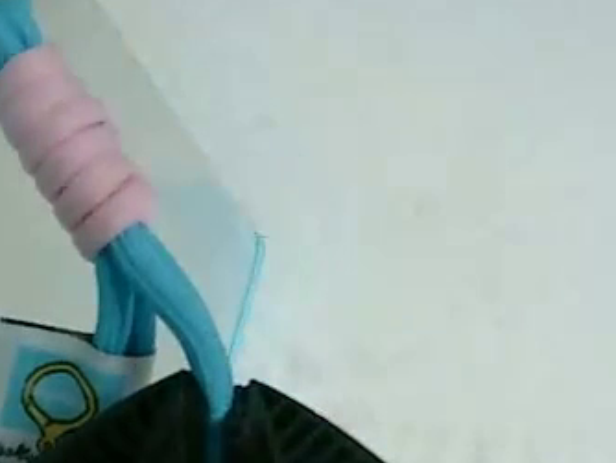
**Quick one: depth of the pink bead located at <78, 163>? Reply in plain English.**
About 4.9 in from the camera.

**I want to know how far the spot at <23, 213> is from the camera. Reply in plain English.**
13.1 in, roughly.

**Distance of the spot at <355, 87> from the lens? Reply in plain English.**
Close to 14.4 in.

**So how far is the spot at <0, 176> from the pink bead located at <78, 163>? Reply in plain English.**
Just about 9.1 in.

**depth of the spot at <607, 37>
Reply in plain English.**
Roughly 15.1 in from the viewpoint.

**depth from camera for the spot at <484, 54>
Reply in plain English.**
The camera is 14.8 in from the spot at <484, 54>.

**Give the depth of the spot at <574, 115> relative to the camera. Reply in plain English.**
14.4 in, roughly.

**Answer this for the image: the spot at <157, 421> closer to the camera than the spot at <0, 176>? (yes/no)**
yes

